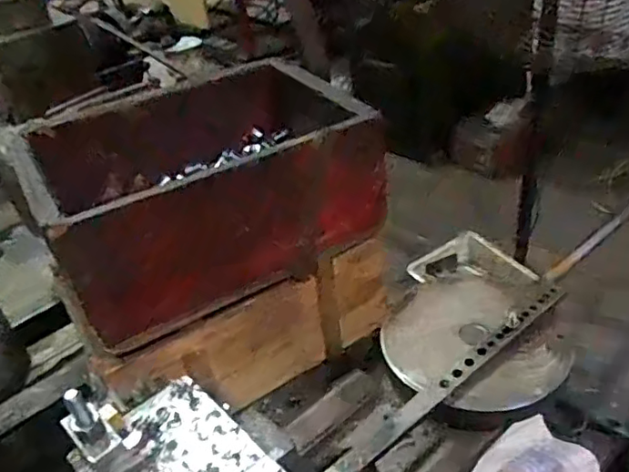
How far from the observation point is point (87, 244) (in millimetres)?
562

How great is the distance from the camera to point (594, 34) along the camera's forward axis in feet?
6.624

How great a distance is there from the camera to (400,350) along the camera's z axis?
0.596m

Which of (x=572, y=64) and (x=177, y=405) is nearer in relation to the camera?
(x=177, y=405)

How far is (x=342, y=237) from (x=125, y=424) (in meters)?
0.312

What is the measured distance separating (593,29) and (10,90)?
1749 mm

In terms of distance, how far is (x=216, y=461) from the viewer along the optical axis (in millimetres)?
465

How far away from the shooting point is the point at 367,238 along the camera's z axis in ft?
2.377

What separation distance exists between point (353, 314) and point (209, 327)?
213mm

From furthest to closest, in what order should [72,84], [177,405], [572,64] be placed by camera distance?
[572,64], [72,84], [177,405]

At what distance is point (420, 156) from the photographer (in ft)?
8.820

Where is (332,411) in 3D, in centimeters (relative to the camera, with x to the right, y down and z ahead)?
(1.8, 17.4, 59.3)

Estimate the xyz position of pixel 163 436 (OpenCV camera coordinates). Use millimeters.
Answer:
(-122, 162, 487)

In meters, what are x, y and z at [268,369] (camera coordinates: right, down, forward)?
(-0.053, 0.156, 0.705)

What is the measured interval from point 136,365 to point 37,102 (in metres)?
0.793

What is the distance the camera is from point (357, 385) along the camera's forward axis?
0.606m

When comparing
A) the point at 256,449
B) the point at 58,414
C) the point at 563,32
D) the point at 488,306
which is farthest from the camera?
the point at 563,32

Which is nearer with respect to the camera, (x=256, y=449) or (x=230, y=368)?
(x=256, y=449)

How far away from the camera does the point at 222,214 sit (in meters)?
0.591

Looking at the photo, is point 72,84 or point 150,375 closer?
point 150,375

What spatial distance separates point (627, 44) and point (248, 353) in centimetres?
201.3

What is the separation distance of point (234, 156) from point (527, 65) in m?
1.719

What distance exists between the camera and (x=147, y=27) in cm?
139.1
